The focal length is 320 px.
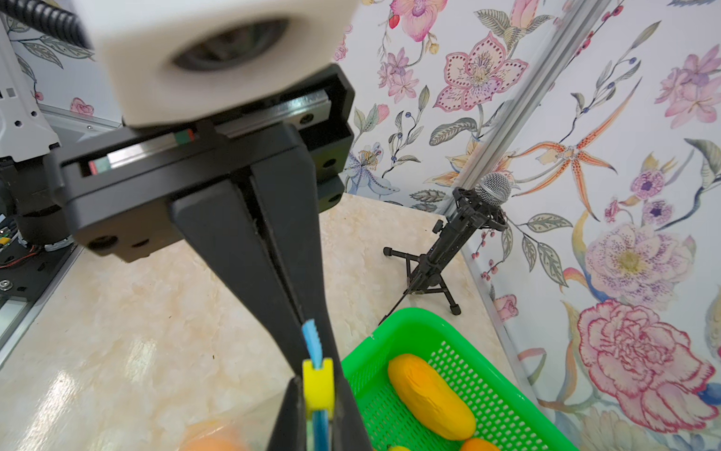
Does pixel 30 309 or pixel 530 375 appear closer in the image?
pixel 30 309

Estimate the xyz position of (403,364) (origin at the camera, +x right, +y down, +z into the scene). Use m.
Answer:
(0.054, 0.173, 0.433)

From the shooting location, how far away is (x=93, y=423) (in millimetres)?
310

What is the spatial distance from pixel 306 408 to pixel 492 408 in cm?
41.0

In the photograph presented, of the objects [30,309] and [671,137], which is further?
[671,137]

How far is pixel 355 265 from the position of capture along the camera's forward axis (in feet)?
1.996

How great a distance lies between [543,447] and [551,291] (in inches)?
10.17

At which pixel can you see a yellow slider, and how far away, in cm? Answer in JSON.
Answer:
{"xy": [317, 384], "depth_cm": 8.9}

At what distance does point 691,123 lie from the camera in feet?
1.478

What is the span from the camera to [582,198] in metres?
0.566

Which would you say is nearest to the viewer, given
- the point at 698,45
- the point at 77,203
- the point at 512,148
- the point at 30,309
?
the point at 77,203

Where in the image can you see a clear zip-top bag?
(246,422)

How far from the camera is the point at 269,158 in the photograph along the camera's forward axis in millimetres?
96

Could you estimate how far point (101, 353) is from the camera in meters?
0.353

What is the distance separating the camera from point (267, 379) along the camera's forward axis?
406mm

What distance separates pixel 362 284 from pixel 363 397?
0.192 m

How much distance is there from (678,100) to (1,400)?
0.880m

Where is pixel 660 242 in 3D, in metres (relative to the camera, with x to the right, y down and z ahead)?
(0.383, 0.020, 0.457)

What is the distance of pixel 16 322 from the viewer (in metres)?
0.342
